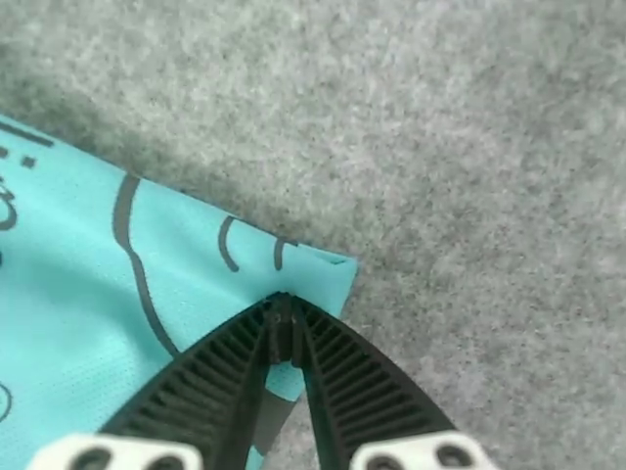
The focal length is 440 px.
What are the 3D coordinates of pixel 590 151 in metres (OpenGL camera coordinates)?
(0.072, 0.023, -0.120)

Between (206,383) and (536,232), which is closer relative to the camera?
(206,383)

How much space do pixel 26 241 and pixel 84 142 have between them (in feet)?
0.092

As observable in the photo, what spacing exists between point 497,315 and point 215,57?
10.4cm

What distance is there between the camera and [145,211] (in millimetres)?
109

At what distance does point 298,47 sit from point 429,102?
36 millimetres

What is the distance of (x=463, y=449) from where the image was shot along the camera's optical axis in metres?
0.073

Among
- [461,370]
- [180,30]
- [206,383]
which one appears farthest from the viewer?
[461,370]

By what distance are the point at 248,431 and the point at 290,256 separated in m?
0.043

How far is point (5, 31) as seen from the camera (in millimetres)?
106

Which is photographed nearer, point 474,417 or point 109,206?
point 109,206

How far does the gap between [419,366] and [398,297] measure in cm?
2.3

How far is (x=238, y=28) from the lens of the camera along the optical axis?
109 mm

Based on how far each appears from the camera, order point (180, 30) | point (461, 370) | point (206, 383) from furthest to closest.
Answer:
point (461, 370)
point (180, 30)
point (206, 383)

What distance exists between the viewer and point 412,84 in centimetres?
11.4

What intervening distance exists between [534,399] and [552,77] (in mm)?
93

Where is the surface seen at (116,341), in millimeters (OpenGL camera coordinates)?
(-54, -28, -115)

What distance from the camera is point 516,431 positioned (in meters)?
0.136

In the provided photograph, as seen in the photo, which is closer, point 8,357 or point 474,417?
point 8,357

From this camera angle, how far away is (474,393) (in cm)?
13.3

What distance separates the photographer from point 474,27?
111 millimetres

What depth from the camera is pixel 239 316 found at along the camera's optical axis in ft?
0.356

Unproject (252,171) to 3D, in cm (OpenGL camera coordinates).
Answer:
(-1.8, 1.7, -11.6)
